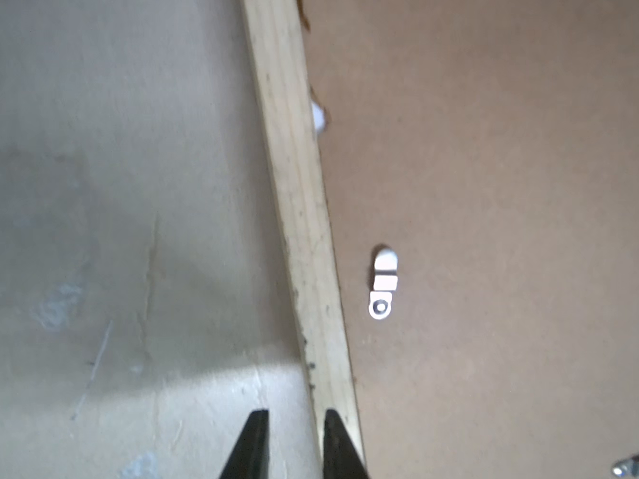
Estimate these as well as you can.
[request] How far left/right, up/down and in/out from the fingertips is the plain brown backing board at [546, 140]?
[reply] 0.098 meters right, 0.066 meters up, 0.063 meters forward
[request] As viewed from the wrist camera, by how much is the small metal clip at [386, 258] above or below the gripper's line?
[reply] 0.030 meters up
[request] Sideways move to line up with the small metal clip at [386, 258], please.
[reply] 0.036 meters right
